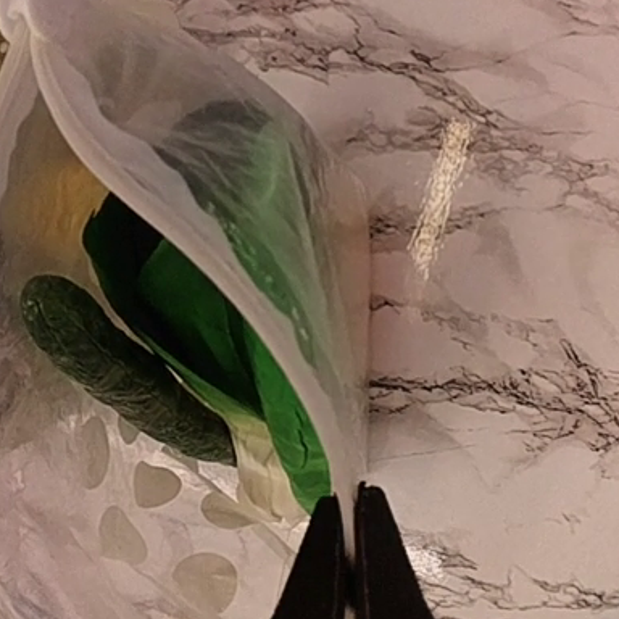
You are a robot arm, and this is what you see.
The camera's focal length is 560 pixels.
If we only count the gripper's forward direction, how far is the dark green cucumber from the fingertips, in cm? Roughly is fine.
3 cm
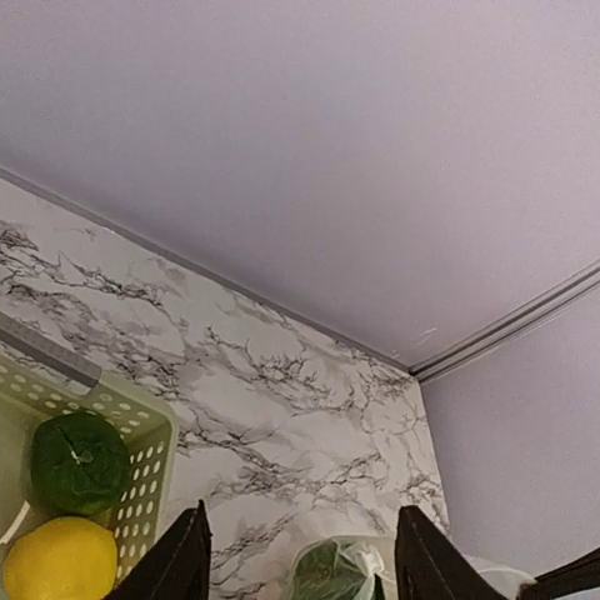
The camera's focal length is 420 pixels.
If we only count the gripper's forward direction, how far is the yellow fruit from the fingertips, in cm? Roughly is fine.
5 cm
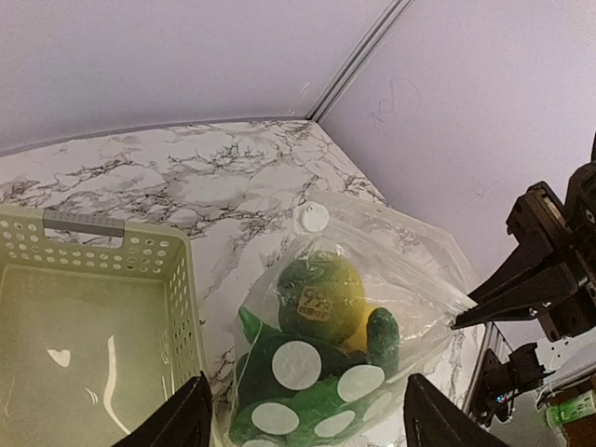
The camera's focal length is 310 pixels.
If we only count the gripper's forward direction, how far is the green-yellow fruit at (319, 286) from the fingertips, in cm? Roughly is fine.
8 cm
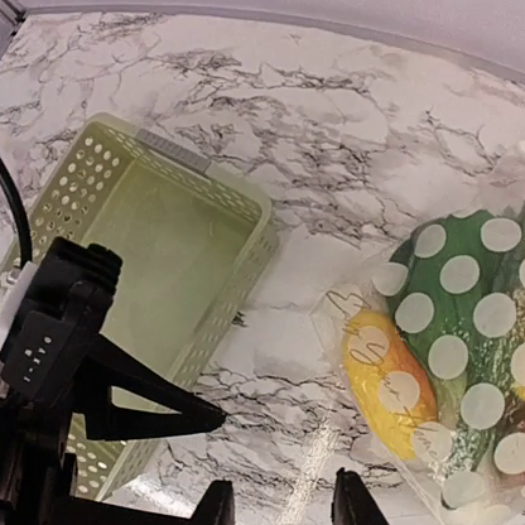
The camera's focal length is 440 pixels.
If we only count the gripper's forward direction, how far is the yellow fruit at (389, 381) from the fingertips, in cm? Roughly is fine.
15 cm
